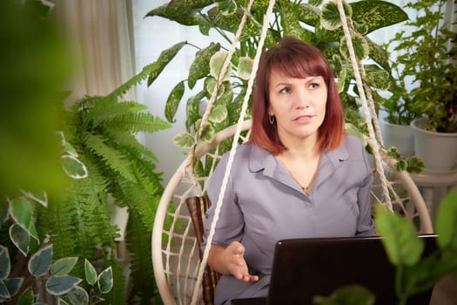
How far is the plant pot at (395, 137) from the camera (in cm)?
244.3
